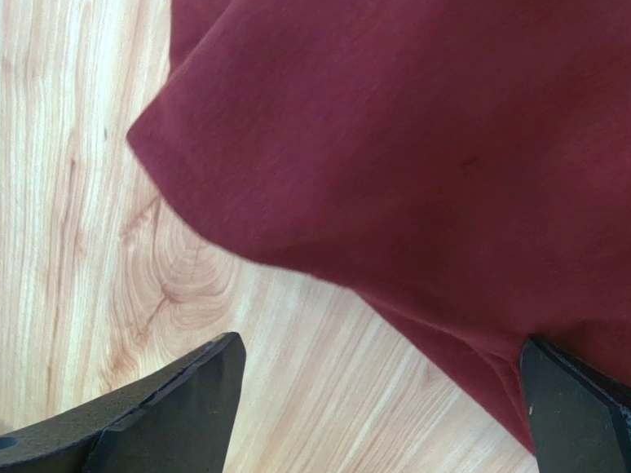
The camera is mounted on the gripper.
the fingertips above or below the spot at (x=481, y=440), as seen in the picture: above
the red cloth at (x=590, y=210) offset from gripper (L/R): 0.04 meters right
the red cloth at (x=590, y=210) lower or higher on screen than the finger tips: higher
